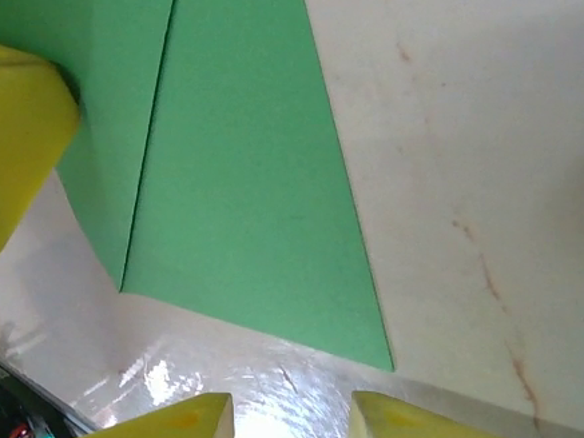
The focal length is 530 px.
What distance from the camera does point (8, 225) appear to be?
111 mm

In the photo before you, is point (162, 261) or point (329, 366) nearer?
point (329, 366)

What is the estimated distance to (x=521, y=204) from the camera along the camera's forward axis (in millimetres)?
66

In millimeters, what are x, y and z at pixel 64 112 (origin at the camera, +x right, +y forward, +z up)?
(-52, 119, 24)

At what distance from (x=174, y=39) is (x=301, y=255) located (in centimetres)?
4.5

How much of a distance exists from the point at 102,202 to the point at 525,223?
112mm

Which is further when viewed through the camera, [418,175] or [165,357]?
[165,357]

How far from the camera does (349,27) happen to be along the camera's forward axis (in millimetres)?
70

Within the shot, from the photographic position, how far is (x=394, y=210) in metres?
0.08

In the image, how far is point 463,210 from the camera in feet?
0.24

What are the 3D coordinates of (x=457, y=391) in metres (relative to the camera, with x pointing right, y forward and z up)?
(0.028, 0.089, -0.029)

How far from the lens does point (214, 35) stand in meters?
0.09

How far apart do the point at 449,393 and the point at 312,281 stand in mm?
31

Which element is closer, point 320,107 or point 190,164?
point 320,107

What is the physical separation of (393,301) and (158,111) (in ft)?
0.20

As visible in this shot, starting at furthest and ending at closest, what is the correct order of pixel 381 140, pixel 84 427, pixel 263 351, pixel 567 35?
pixel 84 427 > pixel 263 351 > pixel 381 140 > pixel 567 35

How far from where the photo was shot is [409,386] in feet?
0.32

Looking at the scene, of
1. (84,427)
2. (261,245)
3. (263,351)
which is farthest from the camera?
(84,427)

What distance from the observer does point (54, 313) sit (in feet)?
0.76

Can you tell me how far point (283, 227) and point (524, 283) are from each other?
4.3 cm

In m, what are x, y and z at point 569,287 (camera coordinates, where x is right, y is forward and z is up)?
(0.036, 0.067, -0.009)

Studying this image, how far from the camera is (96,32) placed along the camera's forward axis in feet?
0.35

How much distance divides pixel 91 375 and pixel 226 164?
183 millimetres
